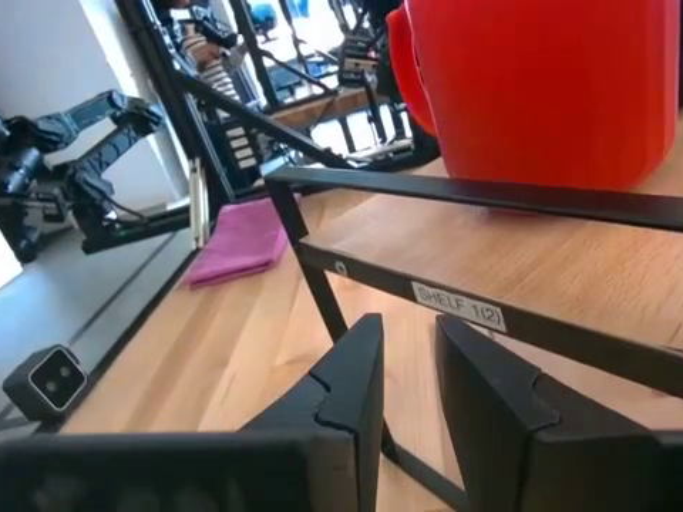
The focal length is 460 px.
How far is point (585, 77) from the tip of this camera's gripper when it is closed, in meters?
0.087

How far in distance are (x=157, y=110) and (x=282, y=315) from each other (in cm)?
51.1

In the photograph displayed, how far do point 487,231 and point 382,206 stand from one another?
0.065 meters

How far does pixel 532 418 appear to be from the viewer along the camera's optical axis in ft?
0.199

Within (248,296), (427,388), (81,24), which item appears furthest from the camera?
(81,24)

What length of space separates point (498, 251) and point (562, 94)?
0.050 m

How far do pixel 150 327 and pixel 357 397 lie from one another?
500 mm

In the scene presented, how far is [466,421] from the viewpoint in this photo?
84mm

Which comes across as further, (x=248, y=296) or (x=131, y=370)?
(x=248, y=296)

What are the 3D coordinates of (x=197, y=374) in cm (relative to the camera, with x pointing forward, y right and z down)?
(40.8, -12.3, 10.2)

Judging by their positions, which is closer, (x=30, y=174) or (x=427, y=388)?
(x=427, y=388)

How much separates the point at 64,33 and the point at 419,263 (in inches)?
160.54

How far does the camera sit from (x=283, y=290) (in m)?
0.494

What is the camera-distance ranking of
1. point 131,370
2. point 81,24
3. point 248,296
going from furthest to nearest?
point 81,24 > point 248,296 > point 131,370

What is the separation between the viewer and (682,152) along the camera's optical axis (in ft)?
0.544

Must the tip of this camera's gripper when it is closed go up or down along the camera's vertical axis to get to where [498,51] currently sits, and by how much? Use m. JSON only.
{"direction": "up", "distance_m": 0.076}

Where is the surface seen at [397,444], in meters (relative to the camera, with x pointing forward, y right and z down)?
(0.272, 0.034, 0.112)

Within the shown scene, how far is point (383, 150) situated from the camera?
785mm

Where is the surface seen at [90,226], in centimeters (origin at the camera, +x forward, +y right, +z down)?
(84.2, -43.6, -5.1)

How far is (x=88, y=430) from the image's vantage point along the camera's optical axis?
0.388m

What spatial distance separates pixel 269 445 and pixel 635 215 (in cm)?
7.6

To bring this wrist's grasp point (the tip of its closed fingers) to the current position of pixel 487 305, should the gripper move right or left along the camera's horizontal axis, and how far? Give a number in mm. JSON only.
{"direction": "right", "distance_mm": 21}

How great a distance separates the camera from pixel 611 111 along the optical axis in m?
0.130

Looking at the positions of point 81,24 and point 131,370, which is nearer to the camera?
point 131,370

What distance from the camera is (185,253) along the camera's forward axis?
0.709 metres

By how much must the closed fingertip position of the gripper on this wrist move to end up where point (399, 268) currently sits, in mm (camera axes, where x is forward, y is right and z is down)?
(50, 0, -15)

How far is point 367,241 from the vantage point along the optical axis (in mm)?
185
